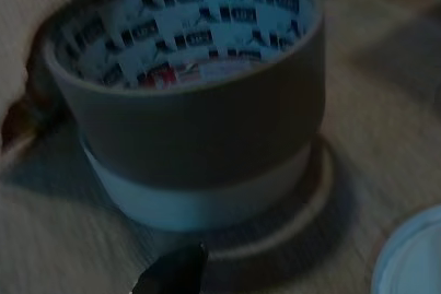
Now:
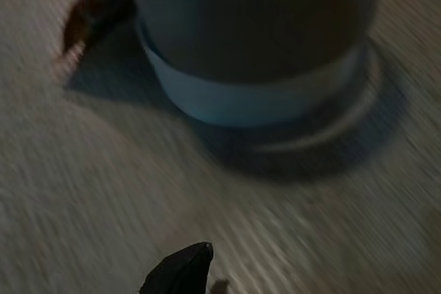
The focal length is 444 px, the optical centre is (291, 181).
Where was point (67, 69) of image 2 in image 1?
[8, 162]
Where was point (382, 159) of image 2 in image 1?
[327, 271]
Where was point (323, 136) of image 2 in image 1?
[266, 243]
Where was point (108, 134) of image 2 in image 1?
[38, 235]
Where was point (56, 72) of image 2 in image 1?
out of view
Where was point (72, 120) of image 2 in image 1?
[3, 218]
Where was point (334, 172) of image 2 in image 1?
[274, 285]
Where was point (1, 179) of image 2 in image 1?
out of view
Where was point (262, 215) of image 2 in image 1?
out of view
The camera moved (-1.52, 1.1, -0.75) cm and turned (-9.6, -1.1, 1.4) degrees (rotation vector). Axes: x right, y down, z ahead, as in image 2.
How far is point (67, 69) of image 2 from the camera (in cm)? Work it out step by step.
Same point in image 1: (8, 162)
Lens distortion: small
Corrected for the turn = (8, 162) rotated by (9.6, 1.1, -1.4) degrees = (13, 94)
Parallax in x = 13 - 67 = -54 px
Pixels from centre = 13 - 291 = -278 px
Depth = (focal length · move right - pixels from centre · move ahead) / parallax = (444 · (-1.52) - (-278) · (-0.75)) / (-54) = (-674.88 - 208.5) / (-54) = -883.38 / (-54) = 16.4 cm
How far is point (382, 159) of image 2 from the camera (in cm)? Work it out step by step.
Same point in image 1: (327, 271)
Lens distortion: small
Corrected for the turn = (327, 271) rotated by (9.6, 1.1, -1.4) degrees = (336, 195)
Parallax in x = 336 - 382 = -46 px
Pixels from centre = 336 - 291 = 45 px
Depth = (focal length · move right - pixels from centre · move ahead) / parallax = (444 · (-1.52) - 45 · (-0.75)) / (-46) = (-674.88 - (-33.75)) / (-46) = -641.13 / (-46) = 13.9 cm
